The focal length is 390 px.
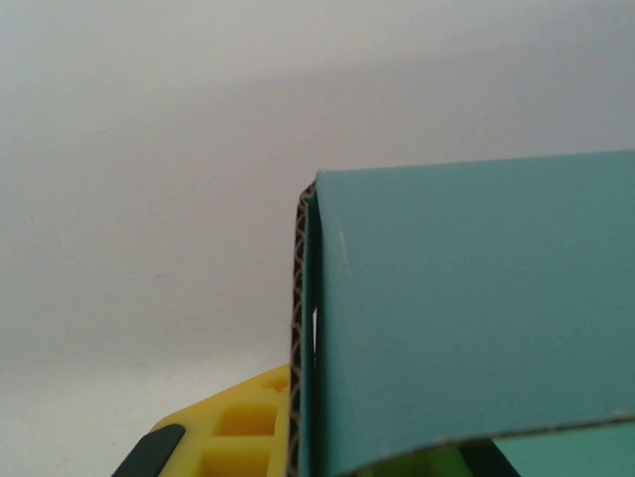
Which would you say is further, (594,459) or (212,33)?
(212,33)

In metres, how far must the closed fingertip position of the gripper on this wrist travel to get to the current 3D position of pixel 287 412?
0.026

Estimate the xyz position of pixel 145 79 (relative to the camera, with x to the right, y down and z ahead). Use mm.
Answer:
(-74, -70, 170)

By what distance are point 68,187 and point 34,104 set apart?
4.2 cm

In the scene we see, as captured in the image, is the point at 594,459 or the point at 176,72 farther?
the point at 176,72

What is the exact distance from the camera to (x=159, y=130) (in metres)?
0.167

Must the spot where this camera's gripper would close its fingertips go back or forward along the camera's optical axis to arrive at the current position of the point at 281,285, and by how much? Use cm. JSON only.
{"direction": "forward", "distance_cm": 6.5}

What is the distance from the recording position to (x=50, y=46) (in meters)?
0.174

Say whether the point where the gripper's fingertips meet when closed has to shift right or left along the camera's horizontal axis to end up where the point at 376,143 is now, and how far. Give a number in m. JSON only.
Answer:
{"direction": "right", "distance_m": 0.024}

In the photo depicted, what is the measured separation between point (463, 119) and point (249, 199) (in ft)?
0.315

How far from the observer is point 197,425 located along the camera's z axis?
2.54 inches

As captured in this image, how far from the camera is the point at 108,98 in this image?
0.557 feet

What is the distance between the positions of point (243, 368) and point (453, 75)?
0.150 meters

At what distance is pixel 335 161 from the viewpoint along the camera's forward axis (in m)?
0.163

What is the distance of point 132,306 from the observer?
0.159 metres

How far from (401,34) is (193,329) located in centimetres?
15.3

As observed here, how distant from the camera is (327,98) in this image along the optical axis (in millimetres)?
166

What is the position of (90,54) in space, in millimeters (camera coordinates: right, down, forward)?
(-100, -82, 173)

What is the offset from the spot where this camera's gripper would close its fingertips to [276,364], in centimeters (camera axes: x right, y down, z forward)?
(-1.7, 1.5, 6.1)

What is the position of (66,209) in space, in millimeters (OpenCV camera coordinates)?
(-106, -13, 165)

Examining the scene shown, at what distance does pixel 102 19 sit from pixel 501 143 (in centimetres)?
18.4

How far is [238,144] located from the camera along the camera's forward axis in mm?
165

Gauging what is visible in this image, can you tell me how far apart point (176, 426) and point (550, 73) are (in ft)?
0.617

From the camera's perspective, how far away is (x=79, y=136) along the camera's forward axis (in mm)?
168
